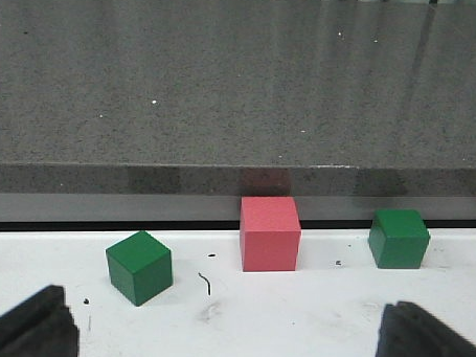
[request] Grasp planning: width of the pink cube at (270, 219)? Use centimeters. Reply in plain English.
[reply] The pink cube at (270, 219) has a width of 6.5 cm.
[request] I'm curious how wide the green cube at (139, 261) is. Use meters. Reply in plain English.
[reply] The width across the green cube at (139, 261) works out to 0.070 m.
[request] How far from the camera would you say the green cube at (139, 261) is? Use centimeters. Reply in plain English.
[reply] In this image, the depth of the green cube at (139, 261) is roughly 51.0 cm.
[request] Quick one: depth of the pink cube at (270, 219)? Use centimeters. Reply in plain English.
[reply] The pink cube at (270, 219) appears at a camera distance of 55.2 cm.
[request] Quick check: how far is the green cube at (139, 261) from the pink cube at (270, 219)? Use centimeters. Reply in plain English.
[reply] The 3D distance between the green cube at (139, 261) and the pink cube at (270, 219) comes to 14.5 cm.
